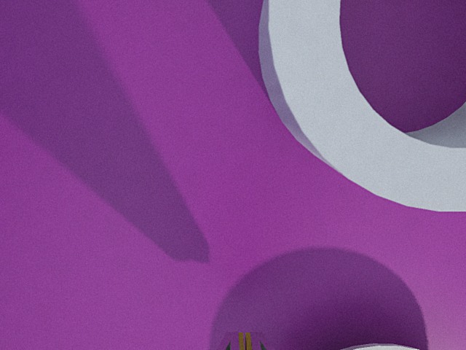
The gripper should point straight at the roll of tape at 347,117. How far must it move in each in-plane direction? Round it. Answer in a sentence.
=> Move 3 cm to the right and 9 cm up.
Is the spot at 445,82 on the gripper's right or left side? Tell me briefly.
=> Right!
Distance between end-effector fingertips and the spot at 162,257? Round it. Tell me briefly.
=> 5 cm in a straight line.
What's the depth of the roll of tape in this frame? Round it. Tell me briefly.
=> Roughly 10 cm from the viewpoint.
